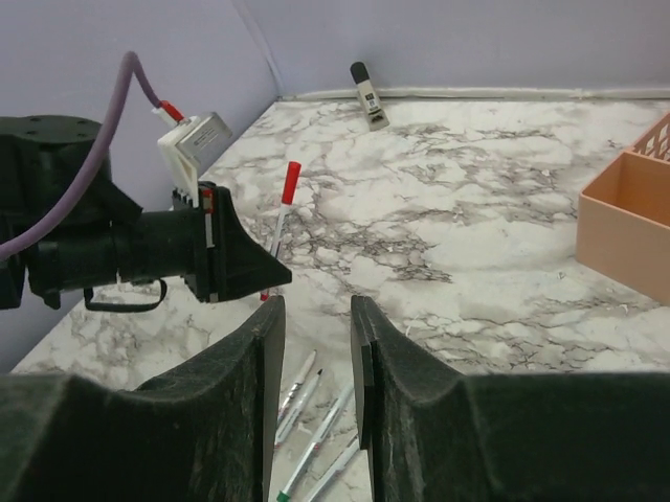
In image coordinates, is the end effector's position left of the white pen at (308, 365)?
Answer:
no
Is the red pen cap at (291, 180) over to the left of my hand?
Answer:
yes
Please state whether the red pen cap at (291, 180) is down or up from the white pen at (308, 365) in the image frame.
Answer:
up
